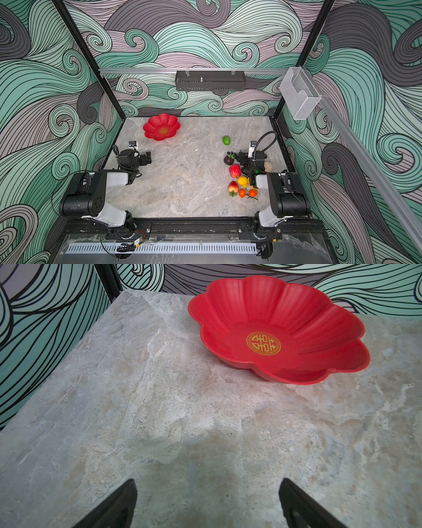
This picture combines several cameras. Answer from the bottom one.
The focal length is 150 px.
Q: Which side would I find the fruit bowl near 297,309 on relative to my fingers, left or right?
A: right
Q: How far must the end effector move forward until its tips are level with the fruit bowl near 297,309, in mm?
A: 260
